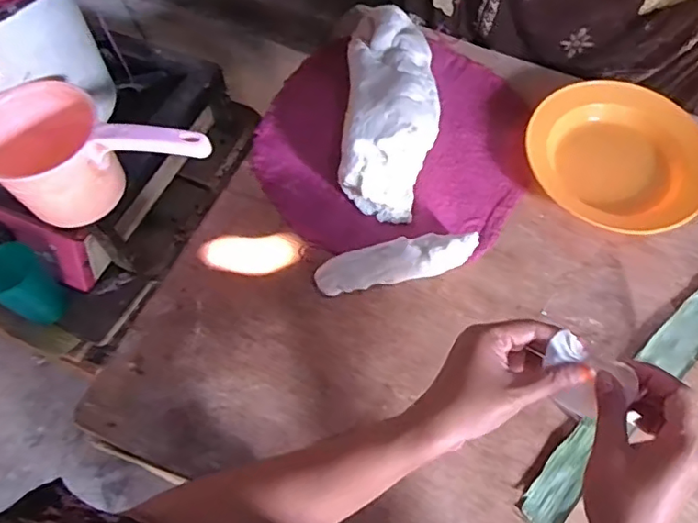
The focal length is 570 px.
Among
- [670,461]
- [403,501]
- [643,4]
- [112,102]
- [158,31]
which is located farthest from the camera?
[158,31]

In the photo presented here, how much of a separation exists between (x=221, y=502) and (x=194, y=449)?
16.5cm

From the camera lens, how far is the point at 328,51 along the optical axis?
2.476 feet

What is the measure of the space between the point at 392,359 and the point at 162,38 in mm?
905

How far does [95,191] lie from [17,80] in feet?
0.50

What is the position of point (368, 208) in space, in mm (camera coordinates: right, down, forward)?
(24, -61, 660)

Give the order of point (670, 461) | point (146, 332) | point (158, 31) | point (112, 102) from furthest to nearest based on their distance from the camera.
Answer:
point (158, 31)
point (112, 102)
point (146, 332)
point (670, 461)

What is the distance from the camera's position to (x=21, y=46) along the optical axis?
0.66 meters

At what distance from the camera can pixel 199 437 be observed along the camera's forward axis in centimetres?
54.9

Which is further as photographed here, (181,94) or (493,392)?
(181,94)

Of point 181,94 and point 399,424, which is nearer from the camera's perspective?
point 399,424

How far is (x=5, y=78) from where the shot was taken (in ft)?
2.23

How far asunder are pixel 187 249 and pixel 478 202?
13.41 inches

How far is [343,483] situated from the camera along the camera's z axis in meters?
0.40

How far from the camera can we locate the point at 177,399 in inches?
22.54

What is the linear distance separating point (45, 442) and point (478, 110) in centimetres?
132.8

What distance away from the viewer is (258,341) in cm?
60.1

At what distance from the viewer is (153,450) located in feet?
1.80

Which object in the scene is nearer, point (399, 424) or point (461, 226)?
point (399, 424)

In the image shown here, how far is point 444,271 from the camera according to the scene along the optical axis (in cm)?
61.2

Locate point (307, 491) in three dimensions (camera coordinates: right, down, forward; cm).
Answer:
(-2.8, 15.8, 39.6)

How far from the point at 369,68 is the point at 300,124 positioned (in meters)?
0.12

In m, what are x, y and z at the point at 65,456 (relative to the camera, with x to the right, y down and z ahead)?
(-0.694, 0.480, 1.454)
